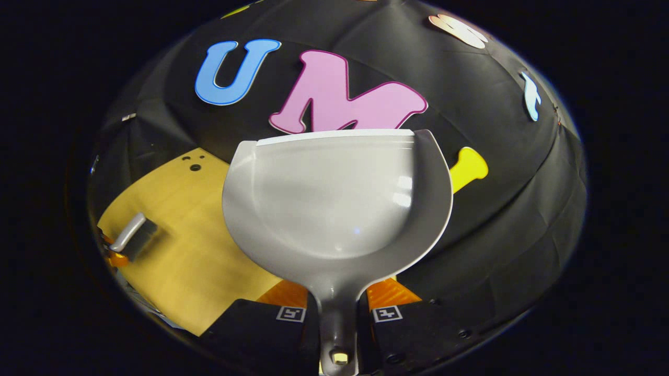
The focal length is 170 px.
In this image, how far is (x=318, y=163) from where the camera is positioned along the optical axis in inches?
6.20

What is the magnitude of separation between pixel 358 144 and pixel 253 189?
0.386 ft

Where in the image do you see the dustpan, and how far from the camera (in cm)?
[334,203], 15.0 cm

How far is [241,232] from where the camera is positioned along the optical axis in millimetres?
119

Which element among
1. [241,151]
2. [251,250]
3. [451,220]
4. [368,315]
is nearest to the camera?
[368,315]

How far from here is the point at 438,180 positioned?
129mm

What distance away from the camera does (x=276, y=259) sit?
4.54 inches

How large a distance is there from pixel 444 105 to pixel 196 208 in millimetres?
922

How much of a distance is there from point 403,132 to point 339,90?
358mm

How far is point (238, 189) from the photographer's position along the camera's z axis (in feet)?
0.467

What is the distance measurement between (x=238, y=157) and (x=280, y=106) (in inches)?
16.30

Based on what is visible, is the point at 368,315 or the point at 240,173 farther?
the point at 240,173

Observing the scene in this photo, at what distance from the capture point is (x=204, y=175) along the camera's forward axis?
568 mm

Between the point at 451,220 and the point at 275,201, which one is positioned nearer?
the point at 275,201

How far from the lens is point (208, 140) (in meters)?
0.606

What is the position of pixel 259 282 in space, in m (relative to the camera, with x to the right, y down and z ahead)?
(-0.212, 0.286, 0.368)

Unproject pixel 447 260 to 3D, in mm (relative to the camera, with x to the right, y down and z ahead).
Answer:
(673, 468, 752)

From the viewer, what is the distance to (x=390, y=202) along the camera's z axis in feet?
0.479
